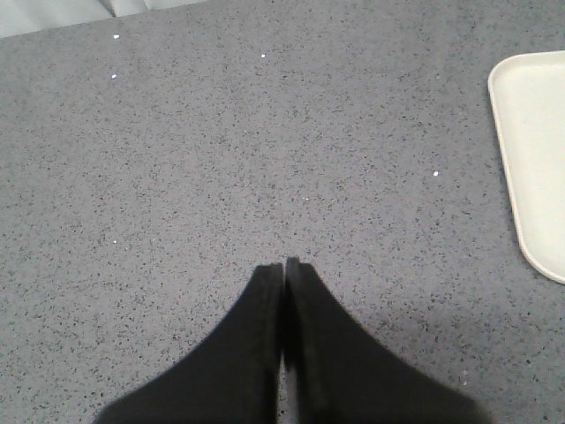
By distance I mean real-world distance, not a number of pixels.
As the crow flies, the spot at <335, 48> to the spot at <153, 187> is 24.7 centimeters.
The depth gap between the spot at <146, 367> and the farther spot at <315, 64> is 13.3 centimeters.
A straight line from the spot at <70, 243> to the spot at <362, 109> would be 31.0 centimeters long.
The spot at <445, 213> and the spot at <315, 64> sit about 21.8 centimeters from each other.
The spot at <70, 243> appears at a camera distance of 41.7 centimeters.
